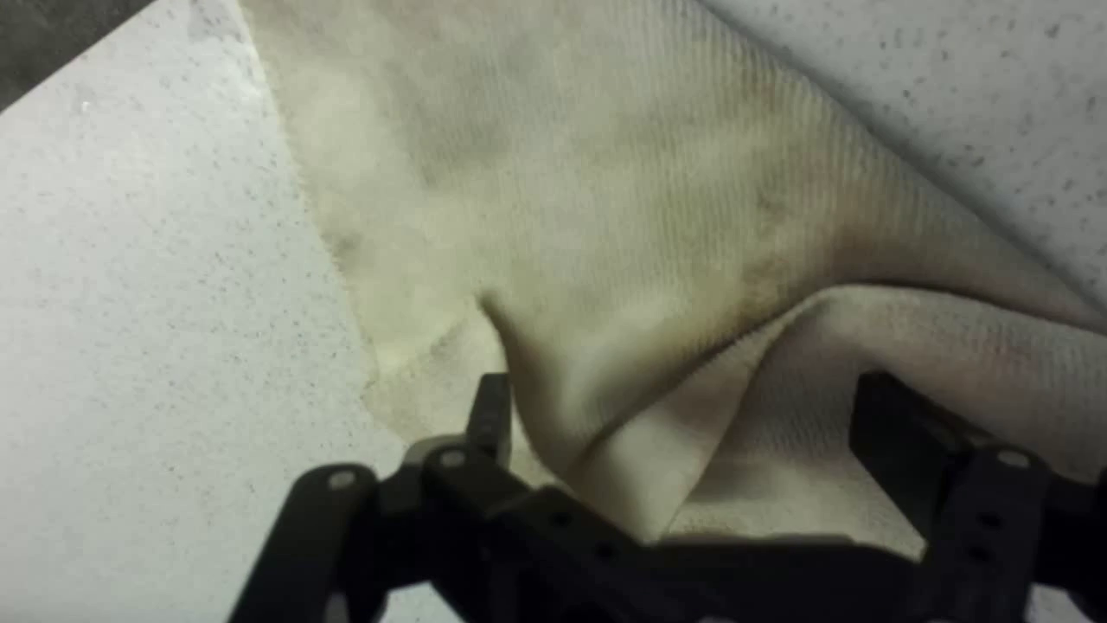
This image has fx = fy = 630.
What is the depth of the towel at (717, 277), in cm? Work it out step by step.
Physical span ≈ 19.1 cm
Opposite edges: (344, 277), (1057, 277)
Span in the image = 1057 − 344 = 713 px
Distance from the camera = focal length × physical span / span in the image = 630 × 19.1 / 713 = 16.9 cm
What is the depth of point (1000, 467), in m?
0.111
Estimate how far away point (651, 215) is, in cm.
16.3
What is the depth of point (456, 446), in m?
0.118
